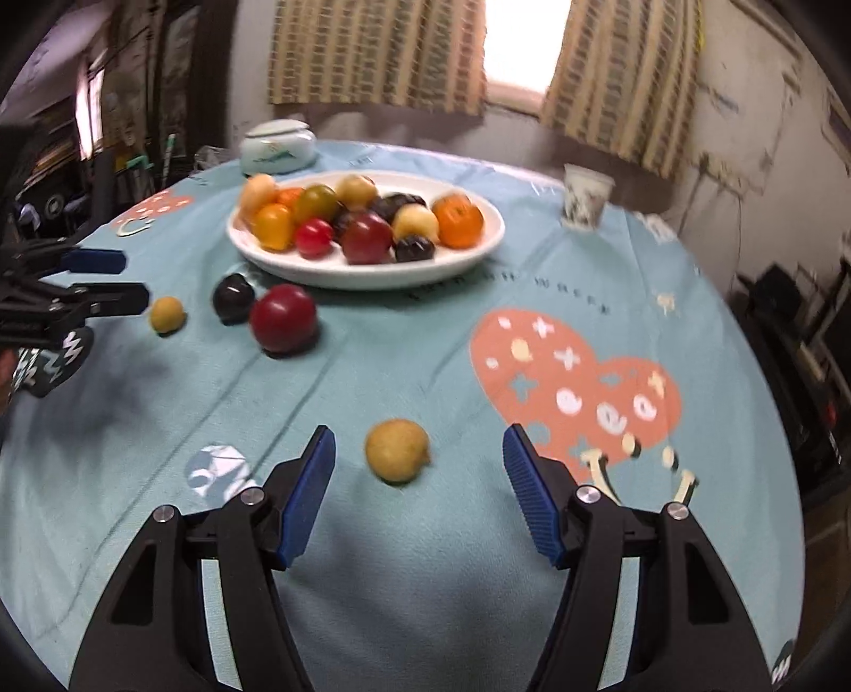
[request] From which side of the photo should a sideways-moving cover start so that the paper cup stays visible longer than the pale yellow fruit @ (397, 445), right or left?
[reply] left
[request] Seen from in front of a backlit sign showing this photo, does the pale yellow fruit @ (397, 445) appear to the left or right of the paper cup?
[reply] left
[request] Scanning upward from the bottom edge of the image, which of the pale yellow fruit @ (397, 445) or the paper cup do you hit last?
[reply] the paper cup
